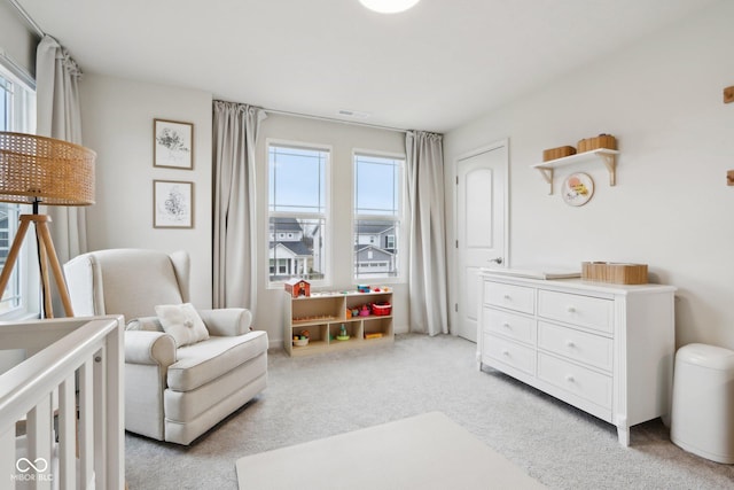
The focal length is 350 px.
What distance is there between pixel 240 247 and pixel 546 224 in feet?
9.24

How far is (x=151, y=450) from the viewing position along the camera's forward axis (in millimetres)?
1875

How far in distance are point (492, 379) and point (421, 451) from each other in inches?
48.8

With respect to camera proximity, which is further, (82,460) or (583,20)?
(583,20)

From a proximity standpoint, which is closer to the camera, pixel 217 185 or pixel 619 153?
pixel 619 153

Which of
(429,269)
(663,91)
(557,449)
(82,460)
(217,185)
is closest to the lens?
(82,460)

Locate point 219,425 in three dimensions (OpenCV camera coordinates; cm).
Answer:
(-88, 108, 212)

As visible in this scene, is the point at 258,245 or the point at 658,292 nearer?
the point at 658,292

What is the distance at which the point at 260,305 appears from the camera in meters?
3.65

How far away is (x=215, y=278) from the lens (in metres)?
3.34

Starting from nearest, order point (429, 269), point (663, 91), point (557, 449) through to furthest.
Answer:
point (557, 449) → point (663, 91) → point (429, 269)

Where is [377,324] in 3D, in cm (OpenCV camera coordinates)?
(13, 91, 406)

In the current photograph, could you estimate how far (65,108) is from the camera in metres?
2.54

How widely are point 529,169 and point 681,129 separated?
1.16 m

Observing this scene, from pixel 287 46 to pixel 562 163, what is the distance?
7.53 feet

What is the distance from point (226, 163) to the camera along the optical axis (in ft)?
11.2

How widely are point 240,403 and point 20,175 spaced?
162 centimetres

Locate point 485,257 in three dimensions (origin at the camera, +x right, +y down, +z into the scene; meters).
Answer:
(1.27, 0.13, 3.77)

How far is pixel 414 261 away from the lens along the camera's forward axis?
423cm

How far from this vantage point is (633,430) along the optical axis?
82.7 inches

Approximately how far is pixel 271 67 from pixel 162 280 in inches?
71.7

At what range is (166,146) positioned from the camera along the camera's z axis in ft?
10.1

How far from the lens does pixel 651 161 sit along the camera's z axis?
2303mm
